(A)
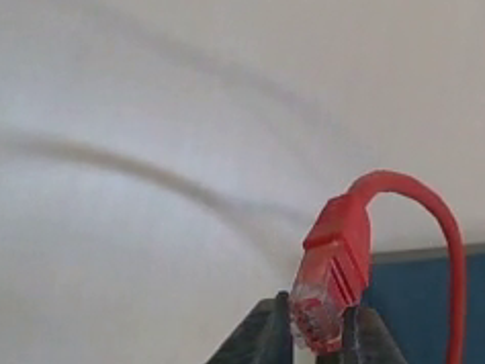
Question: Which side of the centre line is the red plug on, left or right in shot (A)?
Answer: Right

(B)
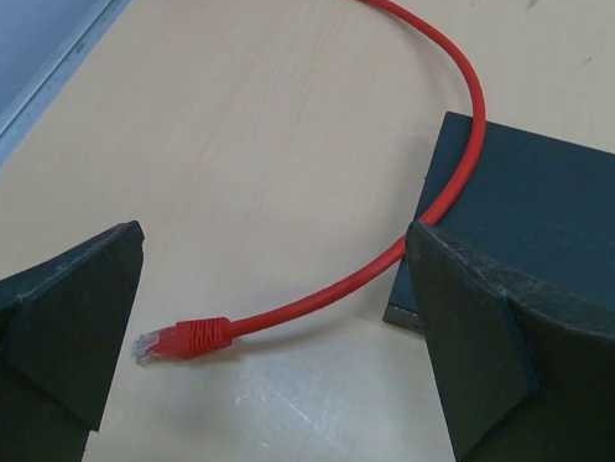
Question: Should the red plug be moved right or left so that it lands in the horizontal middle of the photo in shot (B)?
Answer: Right

